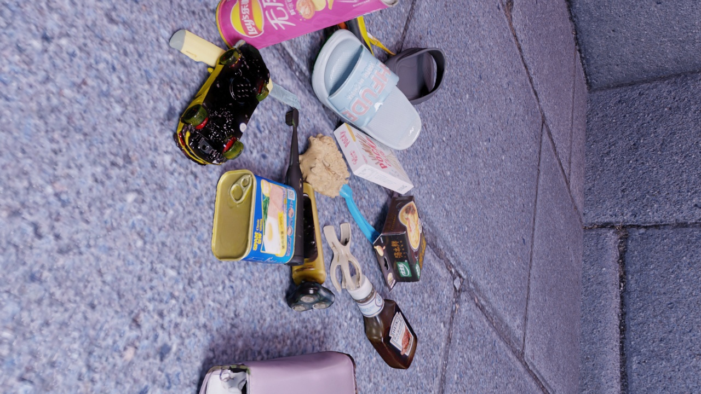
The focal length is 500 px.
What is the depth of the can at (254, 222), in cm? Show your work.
Edges: (249, 170), (249, 261)
Physical size parallel to the image plane: about 10.5 cm
Size in the image = 261 - 170 = 91 px
Distance = focal length * physical size / size in the image = 500 * 10.5 / 91 = 57.7 cm
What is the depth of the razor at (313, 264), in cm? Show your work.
Edges: (304, 182), (328, 307)
Physical size parallel to the image plane: about 16.6 cm
Size in the image = sqrt((328 - 304)^2 + (307 - 182)^2) = 127 px
Distance = focal length * physical size / size in the image = 500 * 16.6 / 127 = 65.4 cm
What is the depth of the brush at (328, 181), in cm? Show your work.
Edges: (317, 134), (371, 243)
Physical size parallel to the image plane: about 18.6 cm
Size in the image = sqrt((371 - 317)^2 + (243 - 134)^2) = 122 px
Distance = focal length * physical size / size in the image = 500 * 18.6 / 122 = 76.2 cm
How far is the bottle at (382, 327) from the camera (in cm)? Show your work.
Edges: (353, 275), (410, 364)
Physical size parallel to the image plane: about 17.0 cm
Size in the image = sqrt((410 - 353)^2 + (364 - 275)^2) = 106 px
Distance = focal length * physical size / size in the image = 500 * 17.0 / 106 = 80.2 cm
